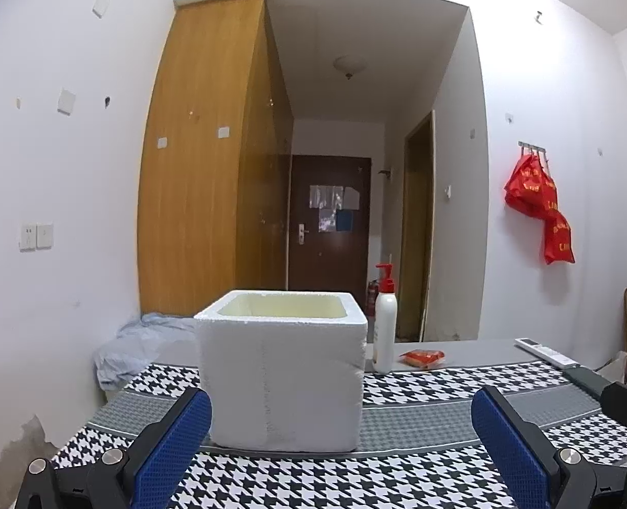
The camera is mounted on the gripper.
Between the small red packet near (421, 358) and the houndstooth cloth near (338, 483), the greater distance from the camera belongs to the small red packet.
The distance separating the houndstooth cloth near (338, 483) and the white foam box near (282, 376) is roughly 0.4 ft.
Looking through the camera, the white foam box near (282, 376) is about 1.0 ft away.
The z-distance from the camera to the white pump bottle near (383, 326) is 1.7 ft.
Relative to the camera, the spot at pixel (540, 67) sits at a depth of 4.4 ft.
From where the picture was taken, the spot at pixel (542, 236) is about 4.6 ft away.
The real-world distance between the spot at pixel (540, 67) and the spot at pixel (304, 276) is approximately 11.5 ft.
